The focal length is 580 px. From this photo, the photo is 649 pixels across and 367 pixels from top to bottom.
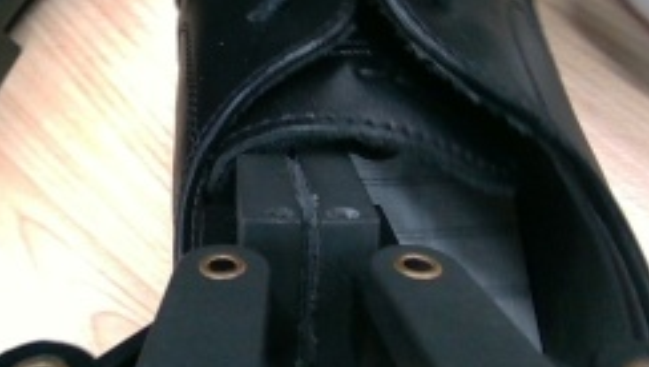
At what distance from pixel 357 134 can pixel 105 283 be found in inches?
5.04

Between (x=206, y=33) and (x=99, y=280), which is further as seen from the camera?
(x=99, y=280)

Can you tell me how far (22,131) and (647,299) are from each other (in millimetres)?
195

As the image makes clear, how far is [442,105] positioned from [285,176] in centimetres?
3.1

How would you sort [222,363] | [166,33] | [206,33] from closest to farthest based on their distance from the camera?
[222,363] → [206,33] → [166,33]

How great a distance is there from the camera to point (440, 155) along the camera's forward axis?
3.93 inches

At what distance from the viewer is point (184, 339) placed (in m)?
0.06

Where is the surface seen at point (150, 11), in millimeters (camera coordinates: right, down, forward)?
(-66, -65, 209)

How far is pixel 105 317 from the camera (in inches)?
7.29

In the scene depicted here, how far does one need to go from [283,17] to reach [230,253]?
0.05m

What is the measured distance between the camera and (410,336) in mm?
65

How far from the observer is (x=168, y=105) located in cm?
20.0

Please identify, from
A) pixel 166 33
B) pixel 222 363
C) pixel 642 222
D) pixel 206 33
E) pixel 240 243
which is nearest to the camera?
pixel 222 363

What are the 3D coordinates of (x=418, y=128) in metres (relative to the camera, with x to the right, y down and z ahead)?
(0.015, -0.009, 0.099)

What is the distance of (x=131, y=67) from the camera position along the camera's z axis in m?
0.20

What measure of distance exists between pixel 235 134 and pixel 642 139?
5.58 inches

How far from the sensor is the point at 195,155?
96 millimetres

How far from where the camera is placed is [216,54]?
10.7 cm

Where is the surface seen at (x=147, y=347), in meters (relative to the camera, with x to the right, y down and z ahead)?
(-0.018, 0.017, 0.059)

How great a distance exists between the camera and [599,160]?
0.19 m

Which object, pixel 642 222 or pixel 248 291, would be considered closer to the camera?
pixel 248 291

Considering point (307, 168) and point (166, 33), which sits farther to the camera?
point (166, 33)

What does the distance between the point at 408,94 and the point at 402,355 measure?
4.8 cm
